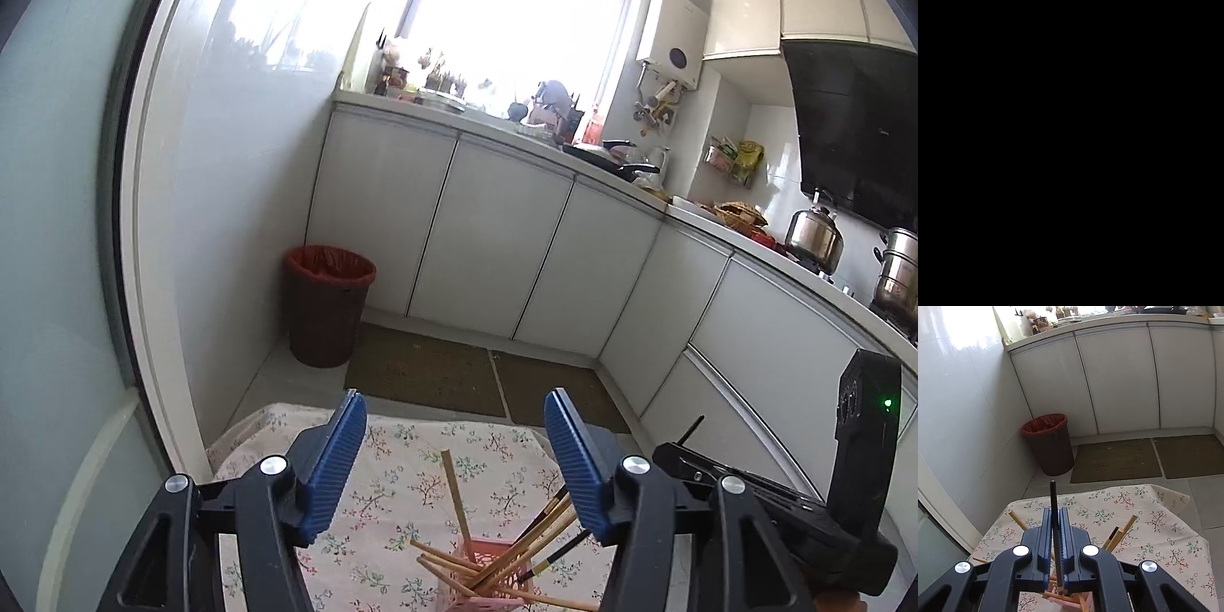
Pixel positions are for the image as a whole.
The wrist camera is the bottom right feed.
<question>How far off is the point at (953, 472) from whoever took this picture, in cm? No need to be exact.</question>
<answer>57 centimetres.</answer>
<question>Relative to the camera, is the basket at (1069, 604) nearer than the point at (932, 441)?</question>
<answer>Yes.</answer>
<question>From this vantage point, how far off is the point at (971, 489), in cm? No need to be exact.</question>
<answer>65 centimetres.</answer>
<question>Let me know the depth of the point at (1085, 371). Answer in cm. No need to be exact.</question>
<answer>97 centimetres.</answer>
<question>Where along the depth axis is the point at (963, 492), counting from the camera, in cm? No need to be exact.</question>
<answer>60 centimetres.</answer>
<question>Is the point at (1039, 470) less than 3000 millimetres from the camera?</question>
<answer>Yes.</answer>
